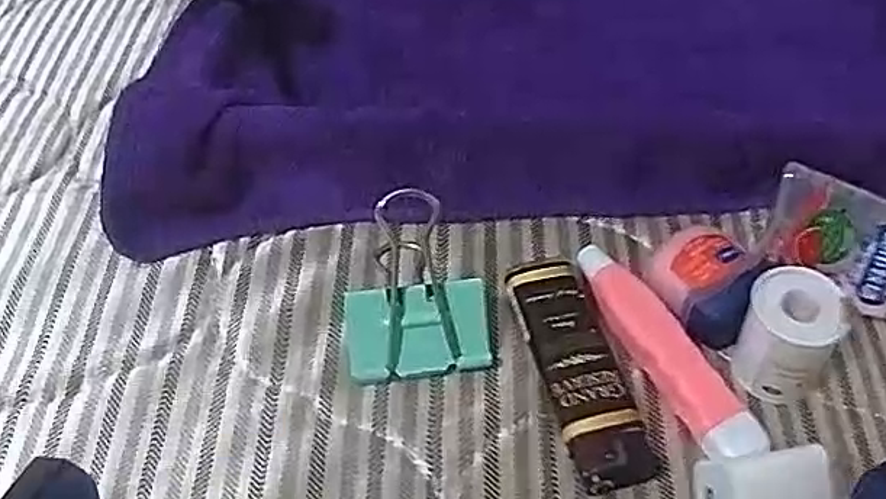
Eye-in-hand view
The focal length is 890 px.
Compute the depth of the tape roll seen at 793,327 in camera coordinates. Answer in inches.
9.4 inches.
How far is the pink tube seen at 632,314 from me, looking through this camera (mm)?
264 millimetres.
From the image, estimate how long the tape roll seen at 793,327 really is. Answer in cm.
4.1 centimetres.
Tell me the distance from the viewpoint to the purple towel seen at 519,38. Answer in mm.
372 millimetres.
